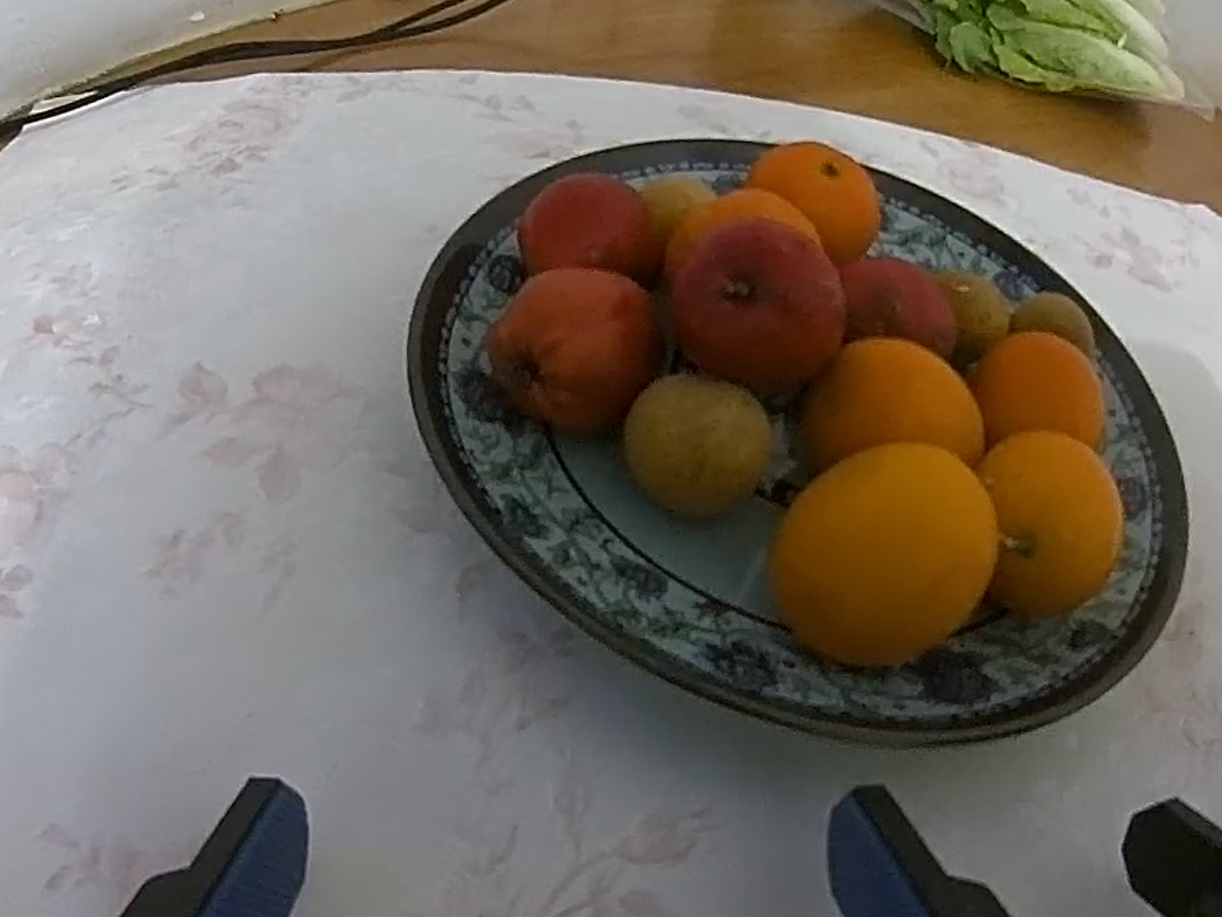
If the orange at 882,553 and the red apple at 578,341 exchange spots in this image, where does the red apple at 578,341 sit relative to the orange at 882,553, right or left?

right

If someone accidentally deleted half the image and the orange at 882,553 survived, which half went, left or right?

left

